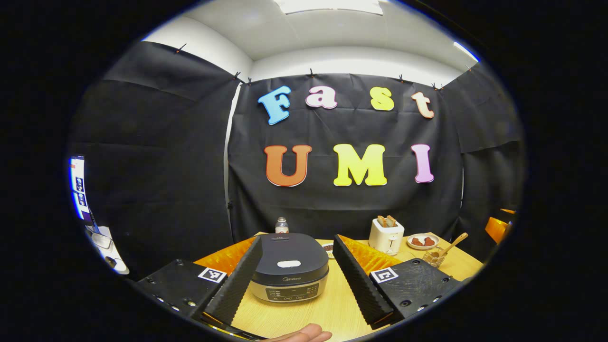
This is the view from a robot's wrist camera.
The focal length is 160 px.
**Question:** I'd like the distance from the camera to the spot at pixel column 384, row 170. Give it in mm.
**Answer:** 872mm

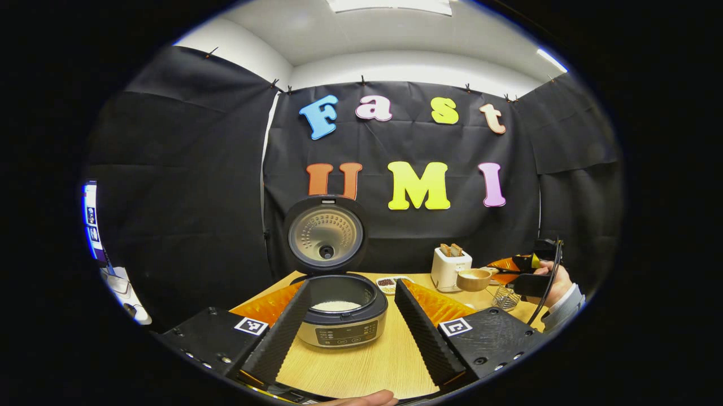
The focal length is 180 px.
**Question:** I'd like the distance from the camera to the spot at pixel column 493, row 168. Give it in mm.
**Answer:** 839mm

